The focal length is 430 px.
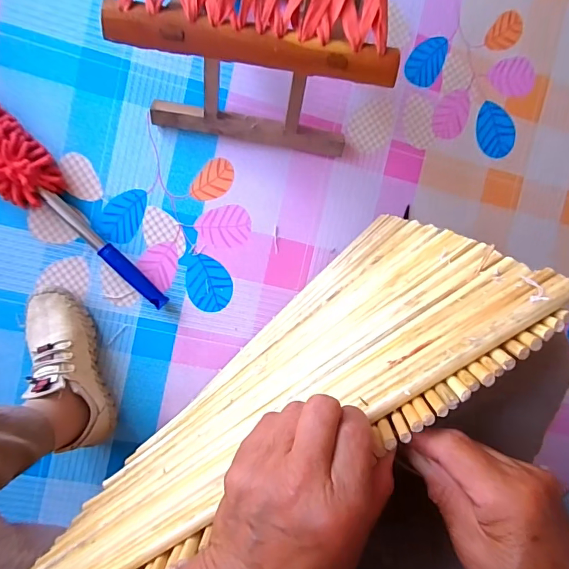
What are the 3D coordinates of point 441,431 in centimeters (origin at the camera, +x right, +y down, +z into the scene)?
(8.6, 8.1, 22.5)

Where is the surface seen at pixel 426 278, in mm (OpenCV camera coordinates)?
(123, -4, 364)

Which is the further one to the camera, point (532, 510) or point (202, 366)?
point (202, 366)

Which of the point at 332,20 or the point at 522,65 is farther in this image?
the point at 522,65

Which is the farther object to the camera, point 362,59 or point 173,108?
point 173,108

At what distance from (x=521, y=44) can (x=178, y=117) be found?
1.842 ft

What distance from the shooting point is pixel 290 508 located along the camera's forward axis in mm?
185

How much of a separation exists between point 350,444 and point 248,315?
498mm

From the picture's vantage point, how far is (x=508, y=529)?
0.19 meters

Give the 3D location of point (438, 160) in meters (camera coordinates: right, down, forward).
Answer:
(0.251, -0.199, 0.700)

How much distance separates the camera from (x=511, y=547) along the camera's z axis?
0.617 feet

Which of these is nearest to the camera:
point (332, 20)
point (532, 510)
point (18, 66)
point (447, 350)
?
point (532, 510)

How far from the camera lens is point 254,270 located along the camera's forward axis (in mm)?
687

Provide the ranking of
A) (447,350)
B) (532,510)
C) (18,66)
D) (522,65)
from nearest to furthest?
(532,510) < (447,350) < (18,66) < (522,65)

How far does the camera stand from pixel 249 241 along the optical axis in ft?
2.24

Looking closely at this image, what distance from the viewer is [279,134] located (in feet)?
2.19

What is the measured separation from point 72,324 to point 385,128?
1.827 ft

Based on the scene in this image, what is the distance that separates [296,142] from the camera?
671mm

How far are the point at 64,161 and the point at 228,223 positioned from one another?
0.24 m

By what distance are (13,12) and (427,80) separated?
59.8 cm

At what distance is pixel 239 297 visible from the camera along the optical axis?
27.05 inches

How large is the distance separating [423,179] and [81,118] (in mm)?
521

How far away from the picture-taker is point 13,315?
2.134 ft
